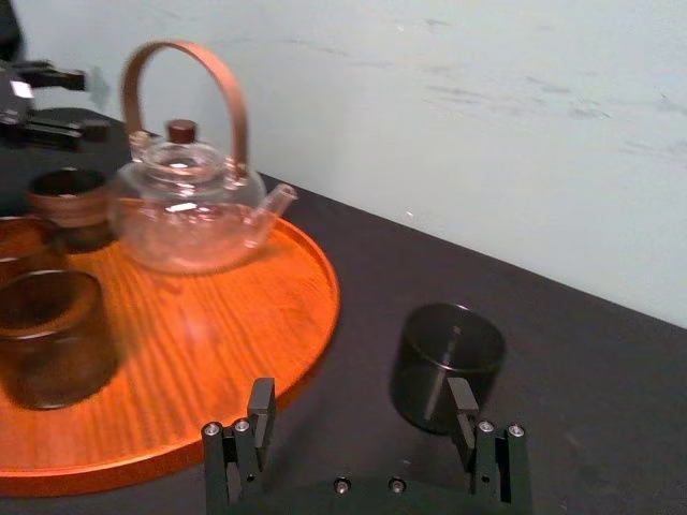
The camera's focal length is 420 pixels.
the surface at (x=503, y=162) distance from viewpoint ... 44.2 cm.
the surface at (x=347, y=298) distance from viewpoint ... 38.8 cm.
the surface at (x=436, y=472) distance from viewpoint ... 25.1 cm.
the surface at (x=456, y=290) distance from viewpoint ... 41.9 cm.
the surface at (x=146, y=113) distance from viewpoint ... 73.4 cm.
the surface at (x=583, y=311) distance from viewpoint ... 40.9 cm.
